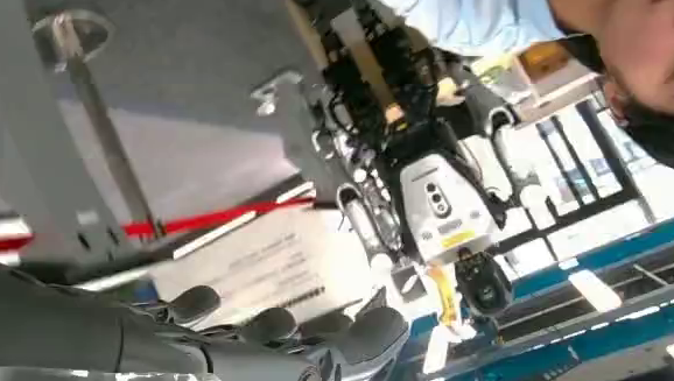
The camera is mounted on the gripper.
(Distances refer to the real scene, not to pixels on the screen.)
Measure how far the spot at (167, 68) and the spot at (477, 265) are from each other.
approx. 1.75 m
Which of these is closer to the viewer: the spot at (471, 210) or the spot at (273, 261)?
the spot at (471, 210)
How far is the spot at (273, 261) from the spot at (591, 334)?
approx. 3.75 m
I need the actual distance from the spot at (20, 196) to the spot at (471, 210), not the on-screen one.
approx. 1.37 m
